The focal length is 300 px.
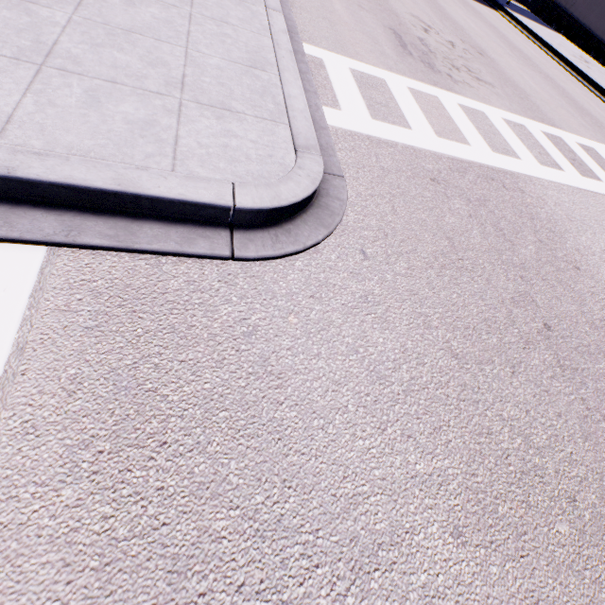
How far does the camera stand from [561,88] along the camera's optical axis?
39.0 feet

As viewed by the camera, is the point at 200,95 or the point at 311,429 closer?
the point at 311,429

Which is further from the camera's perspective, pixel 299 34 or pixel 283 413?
pixel 299 34

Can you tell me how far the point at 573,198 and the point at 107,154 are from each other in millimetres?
8051

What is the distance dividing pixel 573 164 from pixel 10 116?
10.3 meters

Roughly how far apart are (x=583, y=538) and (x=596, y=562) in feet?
0.50

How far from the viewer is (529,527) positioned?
7.57 feet

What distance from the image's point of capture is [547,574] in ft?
7.11

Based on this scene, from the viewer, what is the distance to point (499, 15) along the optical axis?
1761cm

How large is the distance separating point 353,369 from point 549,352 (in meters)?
2.54

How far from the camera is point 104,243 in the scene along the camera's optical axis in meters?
2.37

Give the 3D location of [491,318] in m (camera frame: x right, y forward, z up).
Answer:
(2.14, 3.43, -0.18)

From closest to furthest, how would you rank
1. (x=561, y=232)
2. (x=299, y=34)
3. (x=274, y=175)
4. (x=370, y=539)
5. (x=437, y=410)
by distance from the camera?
(x=370, y=539)
(x=437, y=410)
(x=274, y=175)
(x=561, y=232)
(x=299, y=34)

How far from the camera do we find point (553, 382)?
320 cm

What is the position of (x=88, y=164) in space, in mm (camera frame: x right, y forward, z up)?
(-1732, 2447, 1120)

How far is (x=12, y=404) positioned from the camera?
1748 millimetres

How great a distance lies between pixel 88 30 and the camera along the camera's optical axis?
347 cm

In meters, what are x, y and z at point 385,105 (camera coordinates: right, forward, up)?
(1.55, 5.66, 3.69)

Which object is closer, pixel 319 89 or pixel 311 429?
pixel 311 429

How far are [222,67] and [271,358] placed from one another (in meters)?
3.96

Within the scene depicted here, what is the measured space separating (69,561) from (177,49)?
16.8 feet

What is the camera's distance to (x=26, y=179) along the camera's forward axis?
87.8 inches

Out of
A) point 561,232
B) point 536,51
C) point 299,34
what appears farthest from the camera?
point 536,51
